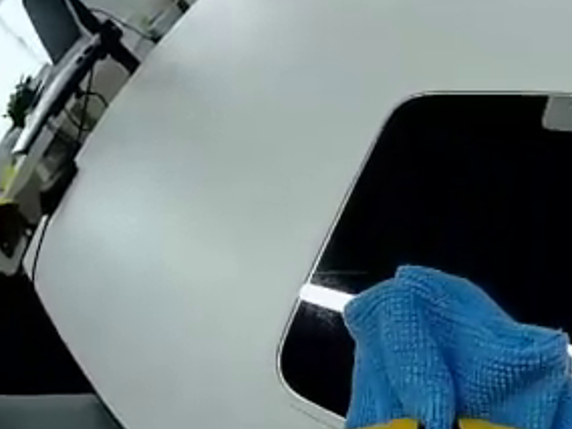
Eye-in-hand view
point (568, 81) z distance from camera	17 cm
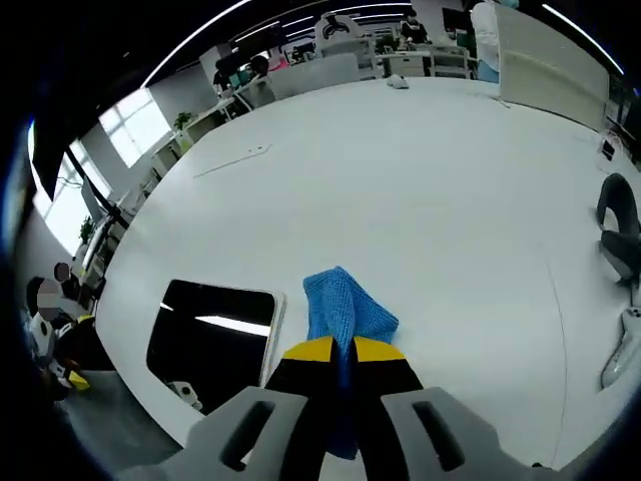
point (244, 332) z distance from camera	19 cm
